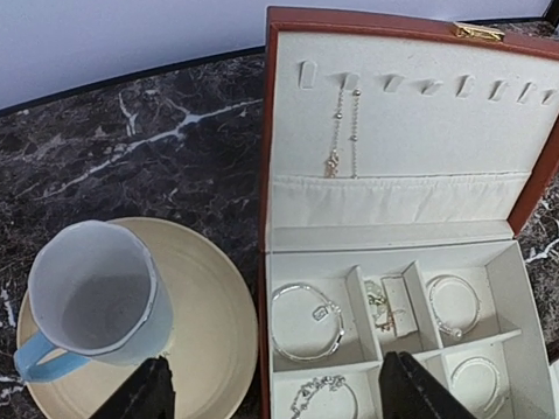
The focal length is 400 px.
For alignment with the jewelry box at (417, 135), how should the TCP move across and up or down in its own frame in centimeters? Use signs: + is left and down.
Answer: [-9.5, 0.0]
From the tips of the fingers, how far forward along the approach axis is the jewelry box at (417, 135) in centimeters?
Answer: 17.9
